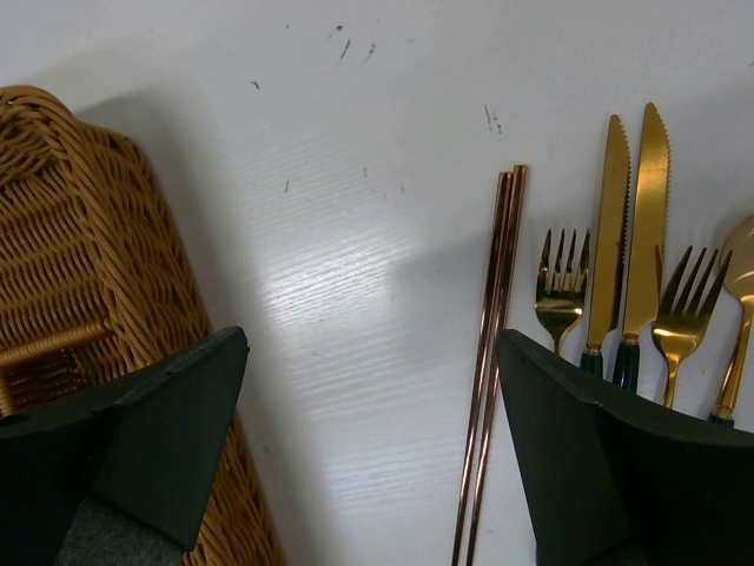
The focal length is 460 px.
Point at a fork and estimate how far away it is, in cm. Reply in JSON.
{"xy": [559, 307], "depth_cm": 23.6}
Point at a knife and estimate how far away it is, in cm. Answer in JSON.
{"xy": [653, 179], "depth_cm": 22.1}
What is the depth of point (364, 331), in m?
0.263
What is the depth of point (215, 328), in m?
0.283
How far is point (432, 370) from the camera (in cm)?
25.7
